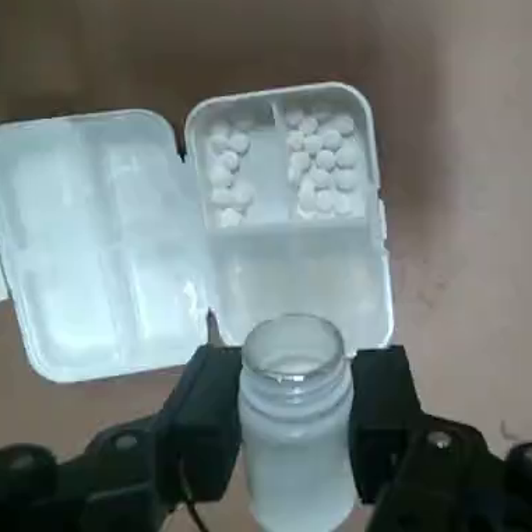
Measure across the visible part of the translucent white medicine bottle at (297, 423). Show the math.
Actual size: about 2.4 cm
Edges: (241, 425), (348, 422)
Size in the image = sqrt((348 - 241)^2 + (425 - 422)^2) = 107 px
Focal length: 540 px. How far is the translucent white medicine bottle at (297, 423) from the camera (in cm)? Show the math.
Depth = focal length * actual size / size in the image = 540 * 2.4 / 107 = 12.1 cm
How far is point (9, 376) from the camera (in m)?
0.256
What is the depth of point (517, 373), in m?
0.243
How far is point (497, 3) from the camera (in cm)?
21.0
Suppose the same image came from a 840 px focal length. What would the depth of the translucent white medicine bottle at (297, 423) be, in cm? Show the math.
Depth = focal length * actual size / size in the image = 840 * 2.4 / 107 = 18.8 cm
